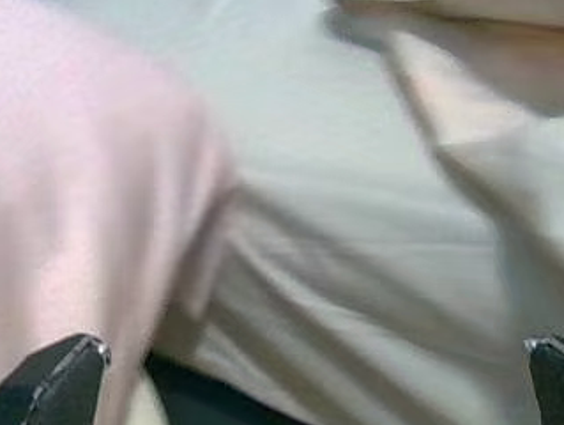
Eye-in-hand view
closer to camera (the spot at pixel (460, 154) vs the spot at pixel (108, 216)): the spot at pixel (108, 216)
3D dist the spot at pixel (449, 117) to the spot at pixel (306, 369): 5.8 inches
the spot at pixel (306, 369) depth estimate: 14.9 inches
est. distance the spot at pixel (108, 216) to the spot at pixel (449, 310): 6.3 inches
